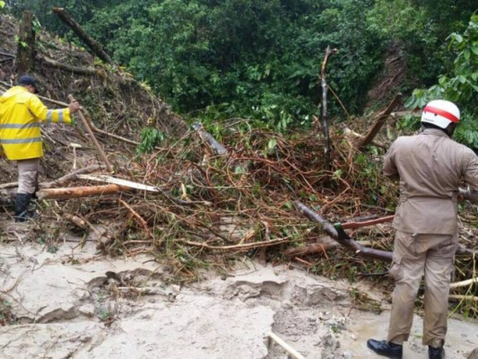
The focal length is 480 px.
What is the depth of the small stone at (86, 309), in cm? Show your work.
Endpoints: (78, 309), (95, 309)
Actual span ≈ 12.8 cm
Span in pixels = 95 − 78 = 17 px
Distance = focal length × actual span ÷ span in pixels = 480 × 12.8 ÷ 17 = 361.4 cm
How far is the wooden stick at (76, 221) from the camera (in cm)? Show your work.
Endpoints: (62, 213), (87, 226)
Actual span ≈ 27.9 cm
Span in pixels = √((87 − 62)² + (226 − 213)²) = 28 px
Distance = focal length × actual span ÷ span in pixels = 480 × 27.9 ÷ 28 = 478.3 cm
